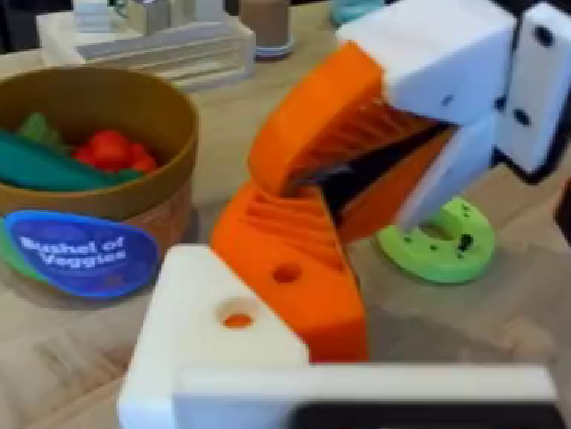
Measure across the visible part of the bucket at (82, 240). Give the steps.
True size ≈ 15.1 cm
Edges: (73, 67), (73, 294)
Size in the image = 294 - 67 = 227 px
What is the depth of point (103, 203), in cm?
27.6
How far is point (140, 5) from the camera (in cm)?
50.8
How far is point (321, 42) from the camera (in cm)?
69.2
